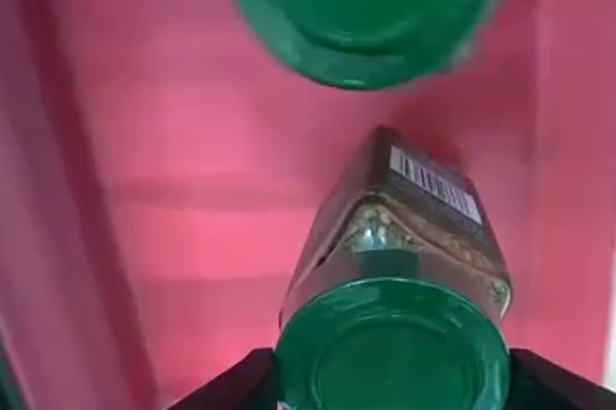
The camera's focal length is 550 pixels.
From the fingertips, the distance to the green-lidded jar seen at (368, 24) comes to 63 millimeters.
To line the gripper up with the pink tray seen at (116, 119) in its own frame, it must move 40 millimeters up.
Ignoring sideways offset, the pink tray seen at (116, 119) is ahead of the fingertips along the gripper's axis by 120 millimeters.
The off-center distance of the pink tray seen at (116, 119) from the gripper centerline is 96 millimeters to the left.
